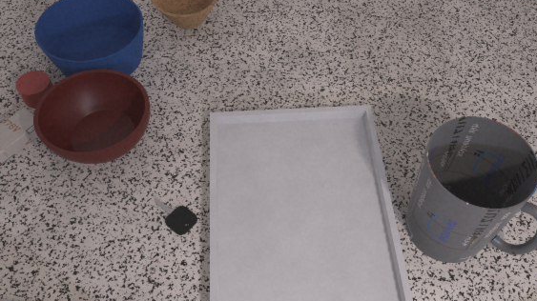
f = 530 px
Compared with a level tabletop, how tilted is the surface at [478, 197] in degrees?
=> 86
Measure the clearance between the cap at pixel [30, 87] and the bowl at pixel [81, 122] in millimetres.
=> 28
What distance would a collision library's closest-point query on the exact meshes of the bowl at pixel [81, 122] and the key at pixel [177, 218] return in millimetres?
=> 60
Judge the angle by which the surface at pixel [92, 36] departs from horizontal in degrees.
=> 0
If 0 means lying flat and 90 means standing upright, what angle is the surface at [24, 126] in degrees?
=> 1
